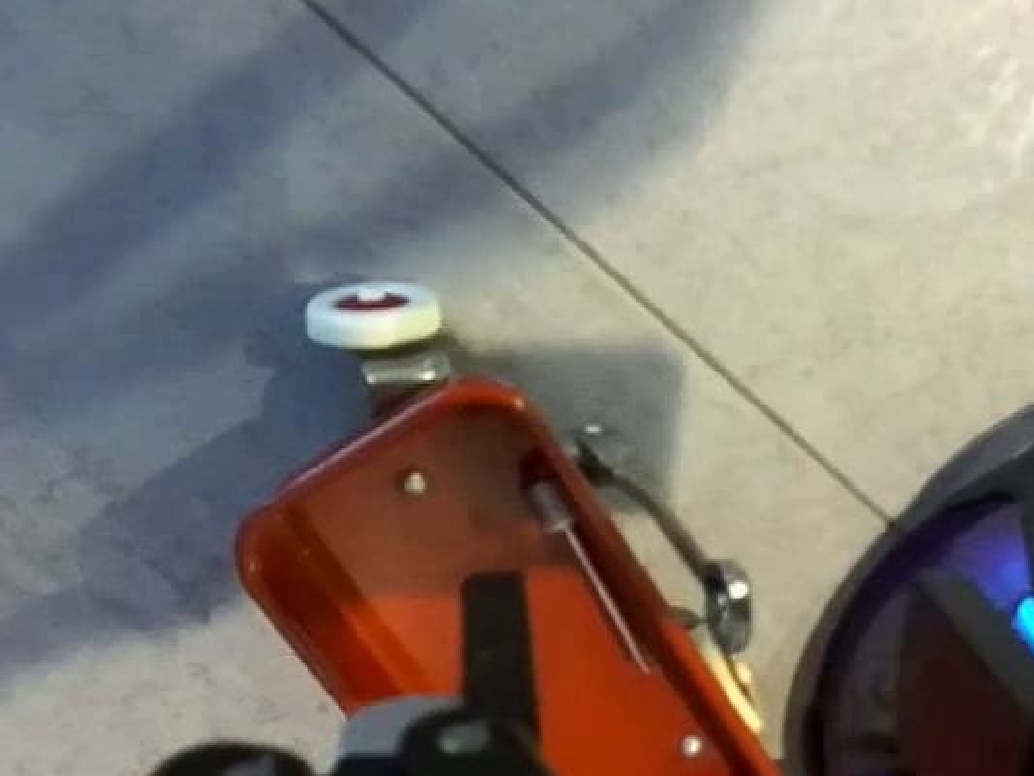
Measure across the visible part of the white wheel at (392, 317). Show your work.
Physical size ~ 2.1 cm
Edge pixels: (305, 317), (443, 317)
Apparent size = 443 - 305 = 138 px
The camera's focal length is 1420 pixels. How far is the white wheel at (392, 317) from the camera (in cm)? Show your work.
Depth = focal length * physical size / apparent size = 1420 * 2.1 / 138 = 21.6 cm
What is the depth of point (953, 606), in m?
0.157
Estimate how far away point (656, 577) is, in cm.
25.1
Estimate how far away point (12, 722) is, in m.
0.269
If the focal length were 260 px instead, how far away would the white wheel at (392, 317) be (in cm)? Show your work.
Depth = focal length * physical size / apparent size = 260 * 2.1 / 138 = 4.0 cm
